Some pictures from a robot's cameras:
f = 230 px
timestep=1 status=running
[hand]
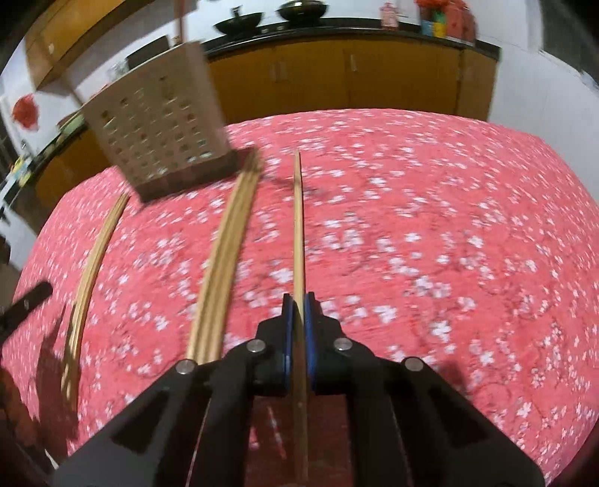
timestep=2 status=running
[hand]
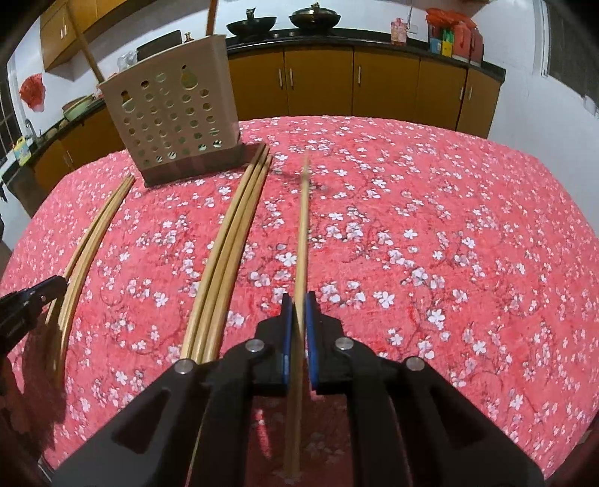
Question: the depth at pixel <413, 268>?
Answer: 14.1 centimetres

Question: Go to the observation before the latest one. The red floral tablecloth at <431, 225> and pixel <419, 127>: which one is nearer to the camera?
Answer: the red floral tablecloth at <431, 225>

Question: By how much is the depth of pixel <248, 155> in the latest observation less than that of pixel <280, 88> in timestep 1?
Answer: 82.0 centimetres

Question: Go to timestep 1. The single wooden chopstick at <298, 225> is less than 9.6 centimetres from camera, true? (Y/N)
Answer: N

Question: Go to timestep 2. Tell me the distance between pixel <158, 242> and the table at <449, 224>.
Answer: 24.6 centimetres

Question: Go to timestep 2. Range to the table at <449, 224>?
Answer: 16.4 centimetres

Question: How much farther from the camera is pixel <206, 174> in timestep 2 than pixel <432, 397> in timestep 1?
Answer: 17.7 centimetres

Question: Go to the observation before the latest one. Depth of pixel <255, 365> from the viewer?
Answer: 7.1 centimetres

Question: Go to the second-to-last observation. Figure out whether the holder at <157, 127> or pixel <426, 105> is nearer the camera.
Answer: the holder at <157, 127>

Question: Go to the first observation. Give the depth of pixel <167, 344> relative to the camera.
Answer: 12.3 centimetres

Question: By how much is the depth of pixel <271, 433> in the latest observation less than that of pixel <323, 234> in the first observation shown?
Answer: 7.6 centimetres

